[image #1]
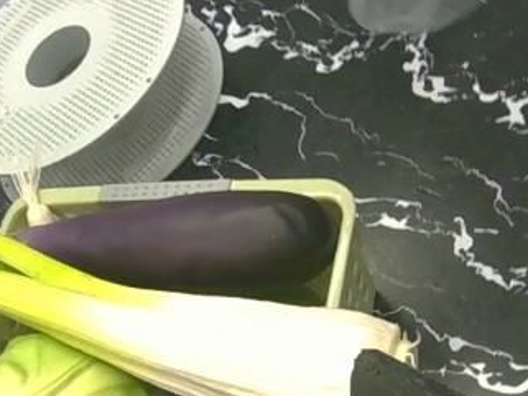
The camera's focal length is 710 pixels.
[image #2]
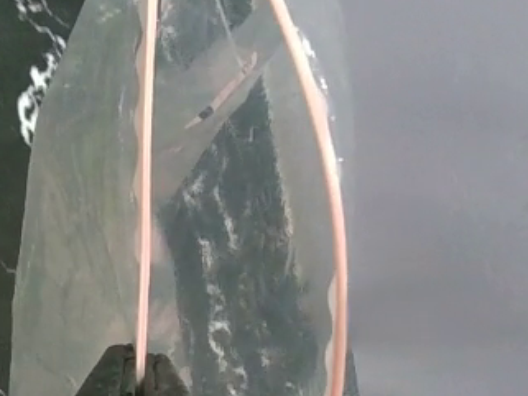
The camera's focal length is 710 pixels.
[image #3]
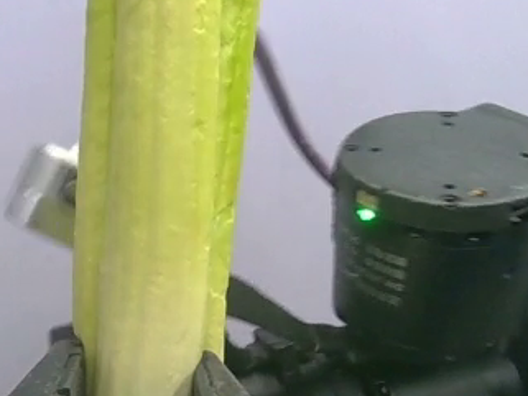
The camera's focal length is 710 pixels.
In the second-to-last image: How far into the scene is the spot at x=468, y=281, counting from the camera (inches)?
24.2
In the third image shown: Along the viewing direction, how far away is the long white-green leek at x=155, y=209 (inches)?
4.9
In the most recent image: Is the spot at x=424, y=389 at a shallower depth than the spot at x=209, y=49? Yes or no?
no
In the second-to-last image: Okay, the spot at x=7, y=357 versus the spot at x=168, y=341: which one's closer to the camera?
spot at x=7, y=357
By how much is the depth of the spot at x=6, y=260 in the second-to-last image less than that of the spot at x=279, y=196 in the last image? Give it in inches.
9.7
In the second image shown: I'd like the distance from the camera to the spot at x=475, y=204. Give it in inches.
23.2
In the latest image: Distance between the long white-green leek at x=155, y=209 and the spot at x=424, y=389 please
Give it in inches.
4.9
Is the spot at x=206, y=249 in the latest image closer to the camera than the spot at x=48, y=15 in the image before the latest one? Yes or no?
yes
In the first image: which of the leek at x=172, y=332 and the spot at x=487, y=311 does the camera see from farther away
spot at x=487, y=311
